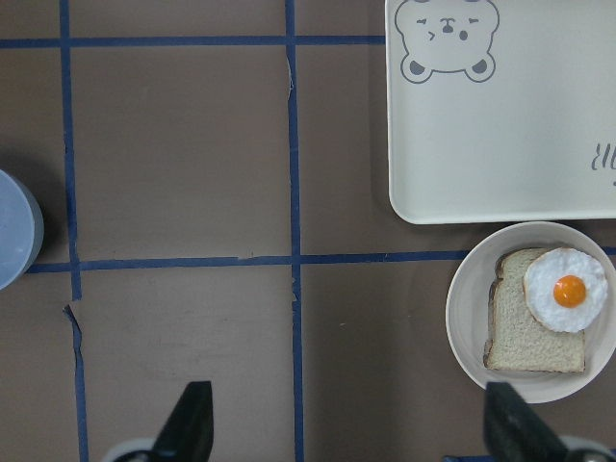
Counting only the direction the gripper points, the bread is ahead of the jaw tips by 0.319 m.
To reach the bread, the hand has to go right.
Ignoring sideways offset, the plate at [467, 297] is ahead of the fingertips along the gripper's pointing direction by 0.335 m.
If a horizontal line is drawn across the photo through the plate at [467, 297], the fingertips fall below it.
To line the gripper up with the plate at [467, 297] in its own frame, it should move 0.160 m to the right and 0.053 m down.
